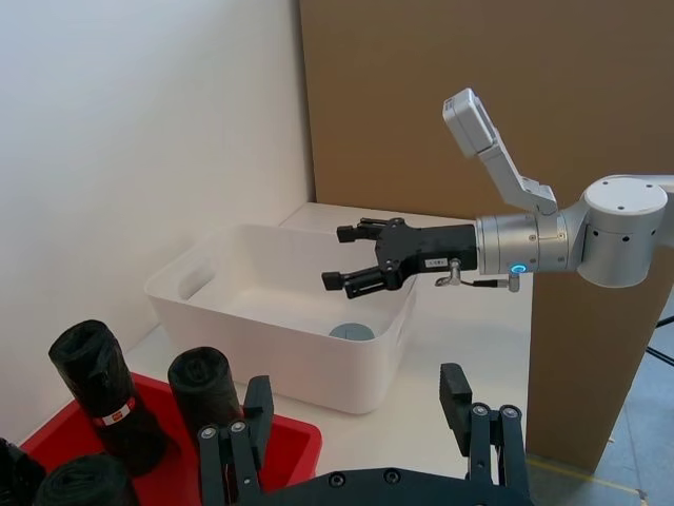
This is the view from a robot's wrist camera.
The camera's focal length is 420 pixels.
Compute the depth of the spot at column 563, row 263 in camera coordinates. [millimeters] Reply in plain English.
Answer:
The distance between the camera and the spot at column 563, row 263 comes out to 370 millimeters.
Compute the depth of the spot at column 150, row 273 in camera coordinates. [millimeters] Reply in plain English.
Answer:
The distance between the camera and the spot at column 150, row 273 comes out to 566 millimeters.
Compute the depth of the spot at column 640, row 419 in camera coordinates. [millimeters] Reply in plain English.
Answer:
The distance between the camera and the spot at column 640, row 419 comes out to 1198 millimeters.
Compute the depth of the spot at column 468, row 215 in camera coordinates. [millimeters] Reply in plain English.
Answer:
The distance between the camera and the spot at column 468, row 215 comes out to 831 millimeters.
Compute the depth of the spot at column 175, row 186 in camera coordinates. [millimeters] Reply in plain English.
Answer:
The distance between the camera and the spot at column 175, row 186 comes out to 591 millimeters.
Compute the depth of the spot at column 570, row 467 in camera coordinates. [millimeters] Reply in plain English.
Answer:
The distance between the camera and the spot at column 570, row 467 comes out to 1068 millimeters.
